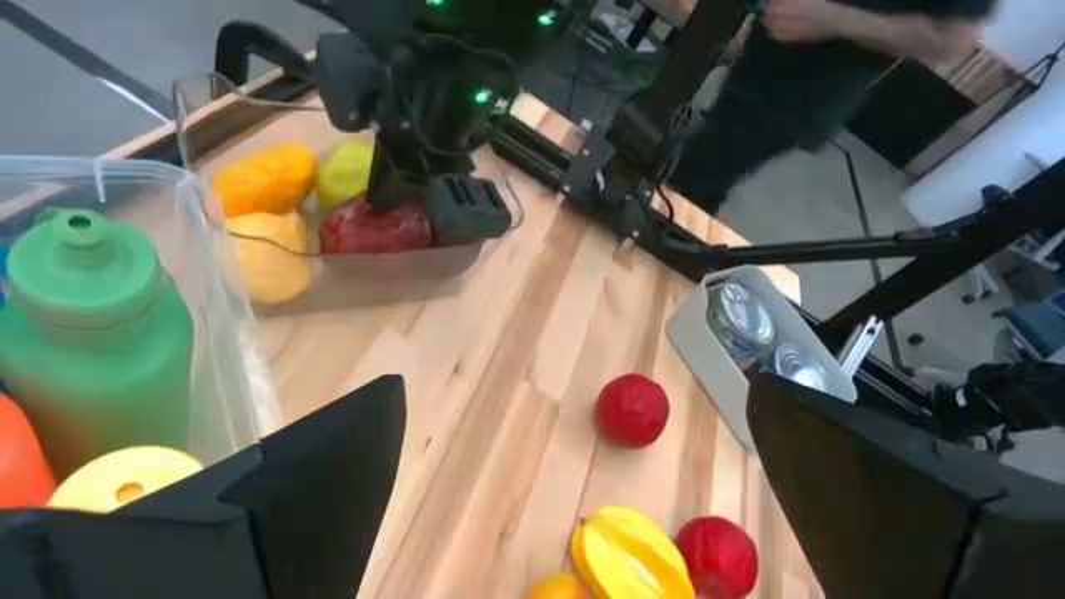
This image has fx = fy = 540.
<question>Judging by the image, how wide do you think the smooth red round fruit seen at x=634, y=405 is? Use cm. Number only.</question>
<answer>6.4</answer>
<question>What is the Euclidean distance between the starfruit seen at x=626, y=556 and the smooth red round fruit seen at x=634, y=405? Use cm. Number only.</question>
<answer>13.0</answer>
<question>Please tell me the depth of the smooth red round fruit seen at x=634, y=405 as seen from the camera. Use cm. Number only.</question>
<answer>47.9</answer>
